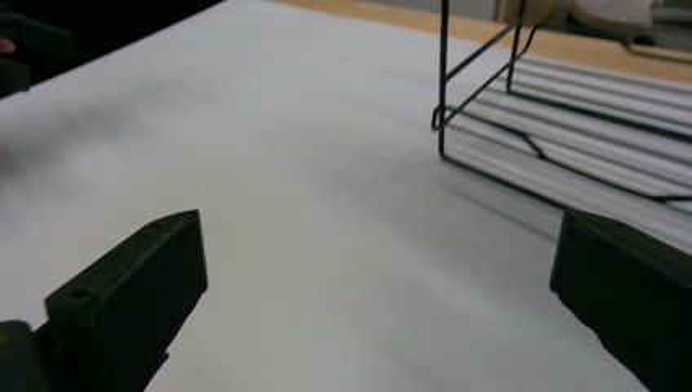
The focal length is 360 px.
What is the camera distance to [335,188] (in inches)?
10.48

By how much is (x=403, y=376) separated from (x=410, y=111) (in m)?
0.222

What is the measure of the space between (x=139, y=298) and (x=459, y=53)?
38.9 centimetres

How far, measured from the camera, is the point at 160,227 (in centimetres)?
7.9

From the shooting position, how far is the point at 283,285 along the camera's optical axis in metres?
0.216

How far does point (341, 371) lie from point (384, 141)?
0.597 feet

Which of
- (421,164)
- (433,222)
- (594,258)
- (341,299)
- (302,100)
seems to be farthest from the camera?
(302,100)

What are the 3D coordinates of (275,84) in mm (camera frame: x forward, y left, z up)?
(393, 78, 124)

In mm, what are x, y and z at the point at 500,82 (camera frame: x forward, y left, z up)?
(328, -144, 105)

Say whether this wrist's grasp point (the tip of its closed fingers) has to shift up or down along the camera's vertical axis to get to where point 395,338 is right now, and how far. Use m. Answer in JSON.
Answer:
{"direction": "down", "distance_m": 0.068}

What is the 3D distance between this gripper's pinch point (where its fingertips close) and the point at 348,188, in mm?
153

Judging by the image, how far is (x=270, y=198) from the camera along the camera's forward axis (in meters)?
0.270

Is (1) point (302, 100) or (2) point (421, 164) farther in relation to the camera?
(1) point (302, 100)

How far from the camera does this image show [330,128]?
1.052 feet

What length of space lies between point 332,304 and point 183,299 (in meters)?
0.132

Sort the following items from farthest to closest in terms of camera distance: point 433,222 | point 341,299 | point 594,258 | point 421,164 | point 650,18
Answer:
point 650,18
point 421,164
point 433,222
point 341,299
point 594,258

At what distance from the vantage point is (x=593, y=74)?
1.027 feet

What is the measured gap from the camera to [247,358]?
188 mm

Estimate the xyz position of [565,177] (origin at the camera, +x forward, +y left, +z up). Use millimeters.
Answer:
(240, -150, 13)

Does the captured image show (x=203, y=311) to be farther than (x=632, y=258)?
Yes

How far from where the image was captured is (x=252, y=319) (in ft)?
0.669

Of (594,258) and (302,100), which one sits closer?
(594,258)

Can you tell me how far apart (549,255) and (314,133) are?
0.680ft

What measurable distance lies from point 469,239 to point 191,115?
309 mm

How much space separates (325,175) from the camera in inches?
10.96

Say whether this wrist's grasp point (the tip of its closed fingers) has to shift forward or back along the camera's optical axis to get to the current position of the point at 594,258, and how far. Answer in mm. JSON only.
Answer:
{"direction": "back", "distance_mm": 37}

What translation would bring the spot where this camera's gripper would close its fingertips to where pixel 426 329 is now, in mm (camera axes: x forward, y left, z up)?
(73, -34, -63)
